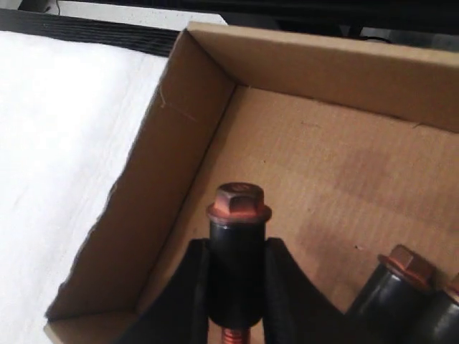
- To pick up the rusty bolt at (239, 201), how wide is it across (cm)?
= 1.6
